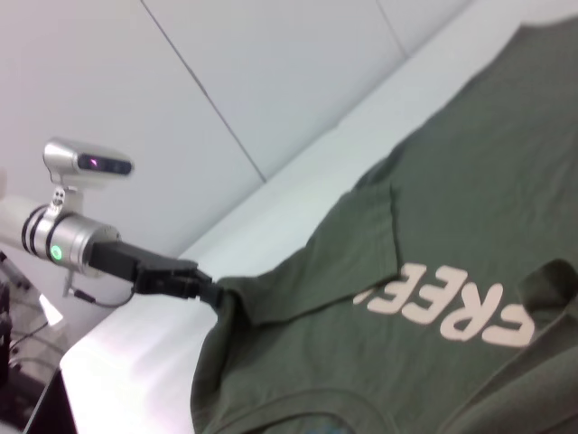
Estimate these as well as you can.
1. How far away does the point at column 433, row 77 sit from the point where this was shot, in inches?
35.4 inches
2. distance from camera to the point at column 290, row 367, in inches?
17.8 inches
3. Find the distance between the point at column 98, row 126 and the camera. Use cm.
85.8 centimetres
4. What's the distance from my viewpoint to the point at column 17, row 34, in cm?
79.2 centimetres
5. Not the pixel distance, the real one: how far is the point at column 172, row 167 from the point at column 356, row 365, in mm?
599 millimetres
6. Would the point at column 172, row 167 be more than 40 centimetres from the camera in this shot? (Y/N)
Y
